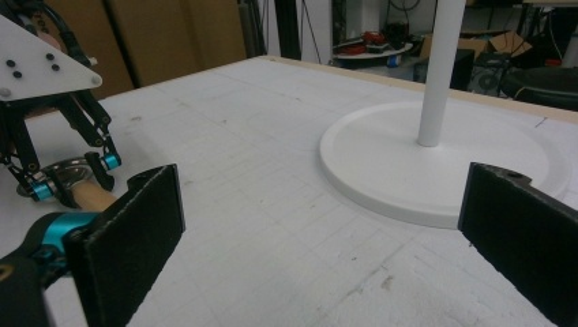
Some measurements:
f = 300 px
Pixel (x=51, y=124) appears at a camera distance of 19 in.
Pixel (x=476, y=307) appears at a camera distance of 6 in.
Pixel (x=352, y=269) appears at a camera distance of 7 in.
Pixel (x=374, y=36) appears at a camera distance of 117 in.
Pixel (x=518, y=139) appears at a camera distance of 11 in.
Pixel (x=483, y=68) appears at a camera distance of 59 in.
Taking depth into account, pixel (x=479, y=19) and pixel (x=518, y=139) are 120 in apart.
